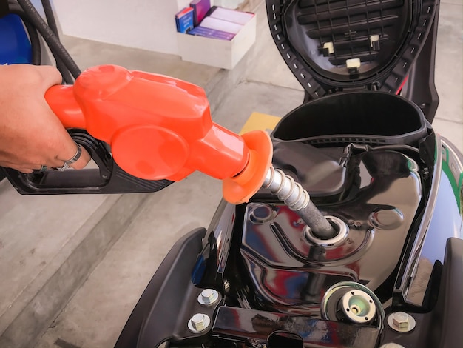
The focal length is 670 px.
camera depth of the nut located at <401, 322>: 0.640 m
camera depth of the cardboard box located at <217, 47>: 1.480 m
camera depth of point <345, 209>: 0.752 m
camera depth of the orange fuel nozzle: 0.609 m
camera depth of point <93, 146>: 0.699 m
camera depth of point <215, 260>: 0.739 m
estimated 3D distance, the cardboard box located at <217, 47> to the orange fuel nozzle located at <163, 129>: 0.904 m
